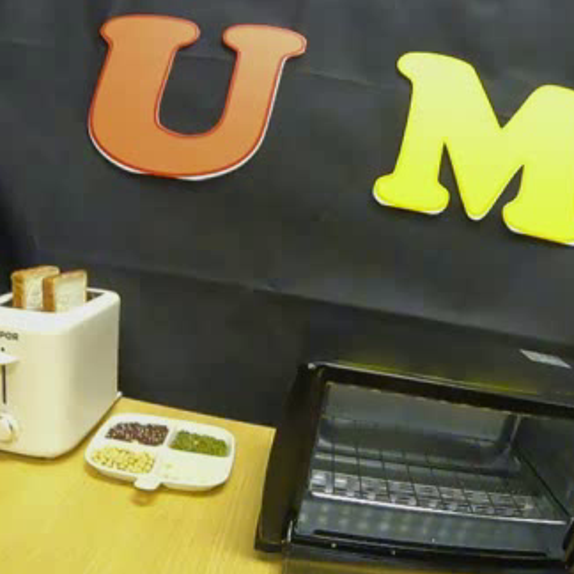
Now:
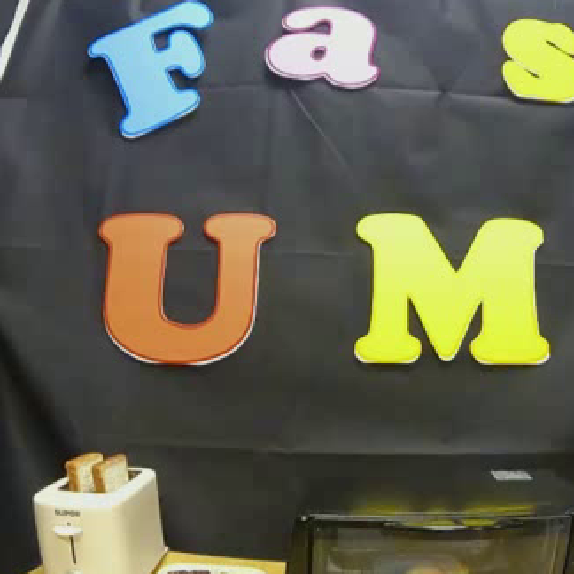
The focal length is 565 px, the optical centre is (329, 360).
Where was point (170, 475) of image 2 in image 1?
[136, 303]
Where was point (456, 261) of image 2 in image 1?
[503, 117]
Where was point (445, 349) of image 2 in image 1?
[475, 208]
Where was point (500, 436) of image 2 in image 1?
[520, 315]
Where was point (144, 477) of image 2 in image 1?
[104, 300]
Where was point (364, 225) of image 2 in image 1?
[406, 61]
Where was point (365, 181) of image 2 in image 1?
[416, 20]
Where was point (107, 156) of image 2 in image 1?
out of view
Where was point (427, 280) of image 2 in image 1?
[468, 131]
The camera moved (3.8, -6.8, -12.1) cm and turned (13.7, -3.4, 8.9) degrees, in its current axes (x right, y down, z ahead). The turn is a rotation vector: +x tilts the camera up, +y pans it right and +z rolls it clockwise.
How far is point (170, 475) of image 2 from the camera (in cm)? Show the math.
Match in image 1: (136, 303)
Lens distortion: too large to triangulate
Depth by eye: about 88.9 cm
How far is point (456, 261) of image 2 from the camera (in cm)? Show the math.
Match in image 1: (503, 117)
Lens distortion: too large to triangulate
Depth by eye: about 92.9 cm
